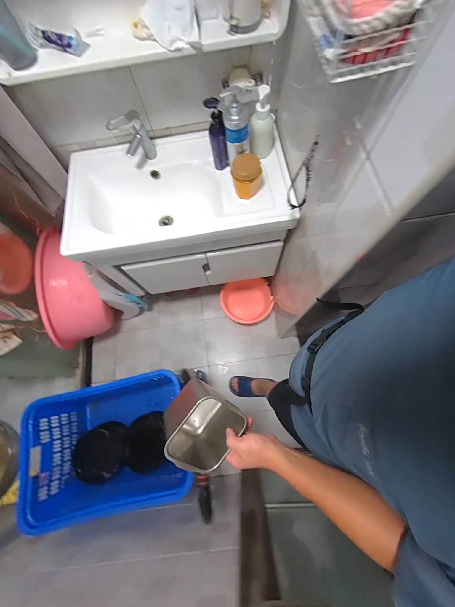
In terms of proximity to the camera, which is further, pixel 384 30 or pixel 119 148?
pixel 119 148

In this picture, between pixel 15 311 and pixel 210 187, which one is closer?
pixel 210 187

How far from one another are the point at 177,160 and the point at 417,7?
790mm

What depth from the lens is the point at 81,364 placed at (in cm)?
142.2

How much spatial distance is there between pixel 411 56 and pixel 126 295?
1212 millimetres

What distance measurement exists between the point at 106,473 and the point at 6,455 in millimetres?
817

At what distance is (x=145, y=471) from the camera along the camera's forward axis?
1.007 metres

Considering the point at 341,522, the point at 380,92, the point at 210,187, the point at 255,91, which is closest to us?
the point at 380,92

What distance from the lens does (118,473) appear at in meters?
1.029

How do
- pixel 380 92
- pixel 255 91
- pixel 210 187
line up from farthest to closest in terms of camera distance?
pixel 210 187 > pixel 255 91 > pixel 380 92

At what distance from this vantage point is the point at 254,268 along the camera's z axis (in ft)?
3.824

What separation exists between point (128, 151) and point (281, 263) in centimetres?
78.7

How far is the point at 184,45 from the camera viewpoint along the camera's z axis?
559 mm

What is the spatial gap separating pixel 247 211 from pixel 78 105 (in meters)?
0.673

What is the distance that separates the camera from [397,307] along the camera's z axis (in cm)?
28.9

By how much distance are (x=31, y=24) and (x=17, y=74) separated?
0.123 metres

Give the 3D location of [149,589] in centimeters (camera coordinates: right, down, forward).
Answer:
(-20.8, 76.4, 60.5)

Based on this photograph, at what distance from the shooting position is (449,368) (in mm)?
239

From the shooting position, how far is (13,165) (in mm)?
785

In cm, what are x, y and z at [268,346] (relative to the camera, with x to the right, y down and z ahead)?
(25.4, 26.5, 140.4)

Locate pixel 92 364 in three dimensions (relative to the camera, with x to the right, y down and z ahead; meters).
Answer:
(-0.855, 0.388, 1.437)

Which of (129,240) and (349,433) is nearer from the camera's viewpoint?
(349,433)

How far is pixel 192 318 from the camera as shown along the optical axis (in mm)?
1551
